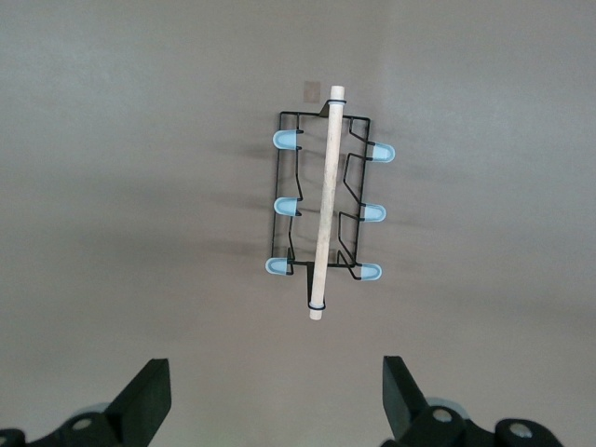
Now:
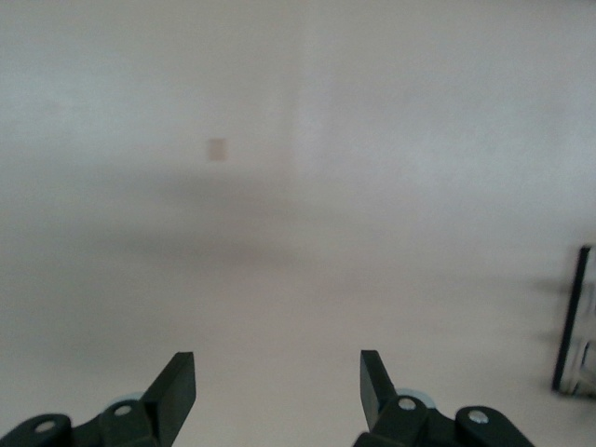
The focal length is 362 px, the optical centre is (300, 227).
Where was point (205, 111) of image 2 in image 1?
[303, 54]
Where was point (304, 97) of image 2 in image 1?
[395, 44]
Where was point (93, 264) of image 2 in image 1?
[187, 200]
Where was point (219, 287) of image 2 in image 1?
[306, 222]
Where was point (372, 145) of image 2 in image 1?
[454, 91]
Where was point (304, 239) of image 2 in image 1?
[388, 178]
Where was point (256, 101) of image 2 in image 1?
[351, 47]
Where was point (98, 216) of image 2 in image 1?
[195, 153]
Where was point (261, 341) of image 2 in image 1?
[341, 274]
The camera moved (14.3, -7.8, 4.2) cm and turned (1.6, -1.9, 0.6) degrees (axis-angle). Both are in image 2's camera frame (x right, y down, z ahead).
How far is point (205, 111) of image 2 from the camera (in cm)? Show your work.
Match in image 1: (303, 54)
Lens distortion: small
Corrected for the turn = (303, 54) rotated by (-1.6, 1.9, -0.6) degrees = (313, 66)
Shift in x = 313 - 205 = 108 px
Pixels from centre = 313 - 300 = 13 px
Depth = (focal length · move right - pixels from centre · move ahead) / shift = (362 · 14.3 - 13 · 4.2) / 108 = (5176.6 - 54.6) / 108 = 5122 / 108 = 47.4 cm
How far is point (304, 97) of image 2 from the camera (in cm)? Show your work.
Match in image 1: (395, 44)
Lens distortion: small
Corrected for the turn = (395, 44) rotated by (-1.6, 1.9, -0.6) degrees = (405, 54)
Shift in x = 405 - 304 = 101 px
Pixels from centre = 405 - 300 = 105 px
Depth = (focal length · move right - pixels from centre · move ahead) / shift = (362 · 14.3 - 105 · 4.2) / 101 = (5176.6 - 441) / 101 = 4735.6 / 101 = 46.9 cm
